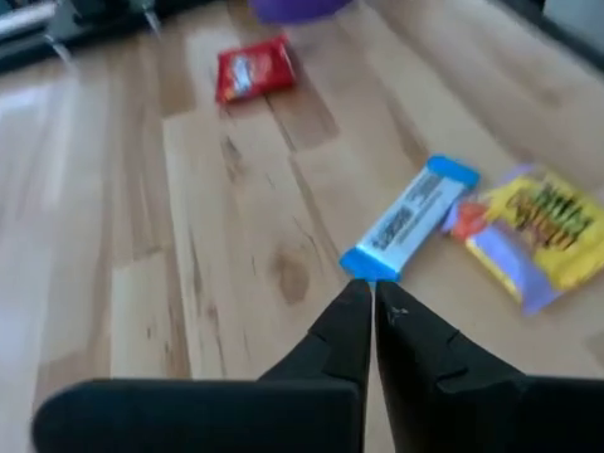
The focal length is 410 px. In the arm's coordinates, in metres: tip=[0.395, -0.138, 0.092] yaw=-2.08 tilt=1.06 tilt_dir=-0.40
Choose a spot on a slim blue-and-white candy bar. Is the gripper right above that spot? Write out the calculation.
Slim blue-and-white candy bar: pixel (375, 259)
Going straight down, the gripper lands at: (401, 409)
Gap right in the picture ≈ -0.006 m
Gap up in the picture ≈ 0.074 m
Picture right, in the arm's axes = (cos(yaw), sin(yaw)) = (cos(-2.08), sin(-2.08)) = (-0.487, -0.873)
Picture up, in the arm's axes = (-sin(yaw), cos(yaw)) = (0.873, -0.487)
Move = gap right × picture right + gap up × picture up = -0.006 × (-0.487, -0.873) + 0.074 × (0.873, -0.487) = (0.068, -0.031) m
New position = tip + move = (0.395, -0.138) + (0.068, -0.031) = (0.463, -0.169) m
Distance to move = √(0.068² + (-0.031)²) = 0.075 m
Lined up (within 0.02 m)? 0.075 ≥ 0.02, so no
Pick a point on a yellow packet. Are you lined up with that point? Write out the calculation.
Yellow packet: pixel (540, 233)
Going straight down, the gripper lands at: (401, 409)
Gap right in the picture ≈ 0.079 m
Gap up in the picture ≈ 0.075 m
Picture right, in the arm's axes = (cos(yaw), sin(yaw)) = (cos(-2.08), sin(-2.08)) = (-0.487, -0.873)
Picture up, in the arm's axes = (-sin(yaw), cos(yaw)) = (0.873, -0.487)
Move = gap right × picture right + gap up × picture up = 0.079 × (-0.487, -0.873) + 0.075 × (0.873, -0.487) = (0.027, -0.105) m
New position = tip + move = (0.395, -0.138) + (0.027, -0.105) = (0.422, -0.243) m
Distance to move = √(0.027² + (-0.105)²) = 0.108 m
Lined up (within 0.02 m)? 0.108 ≥ 0.02, so no
